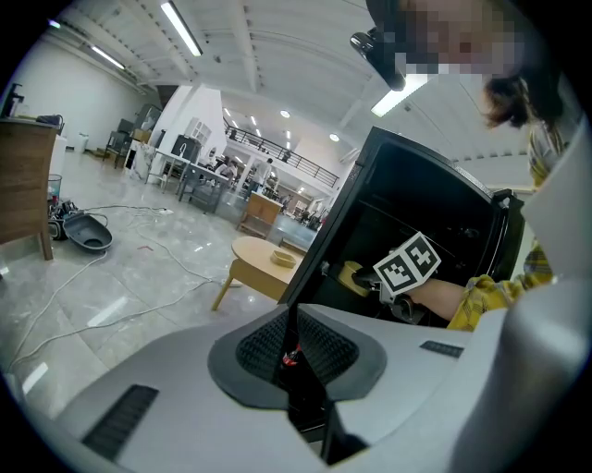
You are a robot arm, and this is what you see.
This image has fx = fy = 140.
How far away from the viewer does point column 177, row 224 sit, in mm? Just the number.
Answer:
1461
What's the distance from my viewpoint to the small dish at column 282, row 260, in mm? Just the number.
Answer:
828
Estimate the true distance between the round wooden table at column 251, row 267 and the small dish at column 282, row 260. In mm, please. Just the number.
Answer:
211
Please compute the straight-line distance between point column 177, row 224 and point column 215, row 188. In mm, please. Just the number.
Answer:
1236
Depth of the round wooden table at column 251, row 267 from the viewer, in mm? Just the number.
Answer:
675
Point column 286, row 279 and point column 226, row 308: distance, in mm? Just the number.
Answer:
533
